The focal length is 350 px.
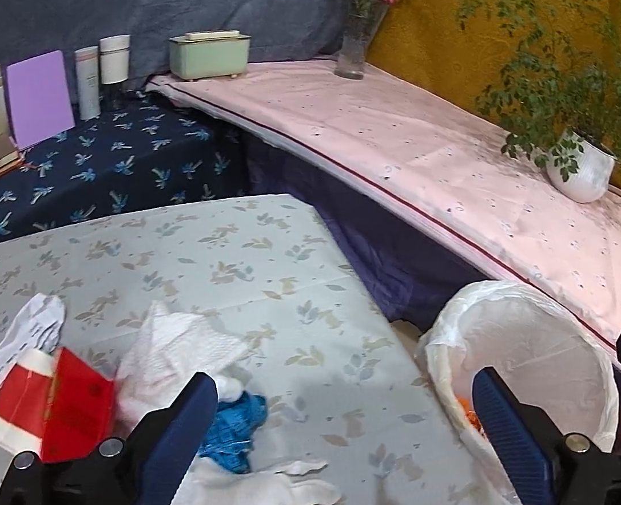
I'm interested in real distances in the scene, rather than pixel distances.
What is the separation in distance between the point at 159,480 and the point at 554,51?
979 millimetres

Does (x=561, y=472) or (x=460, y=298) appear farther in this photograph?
(x=460, y=298)

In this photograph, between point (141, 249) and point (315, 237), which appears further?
point (315, 237)

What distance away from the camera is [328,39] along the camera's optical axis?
111.3 centimetres

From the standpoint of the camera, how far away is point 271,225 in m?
0.44

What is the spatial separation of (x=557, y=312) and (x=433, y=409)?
0.24 meters

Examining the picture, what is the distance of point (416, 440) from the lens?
0.790 ft

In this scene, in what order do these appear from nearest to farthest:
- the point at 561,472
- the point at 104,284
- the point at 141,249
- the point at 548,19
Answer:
the point at 561,472
the point at 104,284
the point at 141,249
the point at 548,19

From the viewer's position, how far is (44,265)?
1.085 feet

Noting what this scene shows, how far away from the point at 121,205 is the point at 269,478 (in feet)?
1.99

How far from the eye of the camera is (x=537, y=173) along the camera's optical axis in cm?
68.2

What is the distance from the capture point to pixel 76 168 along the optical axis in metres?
0.56

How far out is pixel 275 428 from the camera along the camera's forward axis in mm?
242

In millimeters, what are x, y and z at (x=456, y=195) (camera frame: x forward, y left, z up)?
(473, -209, 85)

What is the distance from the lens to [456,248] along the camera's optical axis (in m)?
0.44

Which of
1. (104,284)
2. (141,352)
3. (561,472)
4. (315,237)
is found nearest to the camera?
(561,472)

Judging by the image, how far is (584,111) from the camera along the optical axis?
0.58m

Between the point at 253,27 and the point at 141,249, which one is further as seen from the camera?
the point at 253,27

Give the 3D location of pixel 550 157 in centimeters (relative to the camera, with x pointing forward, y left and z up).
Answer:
(60.8, -50.9, 21.4)

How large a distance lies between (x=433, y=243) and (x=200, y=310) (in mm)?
431

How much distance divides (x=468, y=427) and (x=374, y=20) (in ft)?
3.75

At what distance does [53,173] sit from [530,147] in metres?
0.97

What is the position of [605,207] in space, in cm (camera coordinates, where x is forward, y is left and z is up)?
(64.2, -72.5, 12.7)
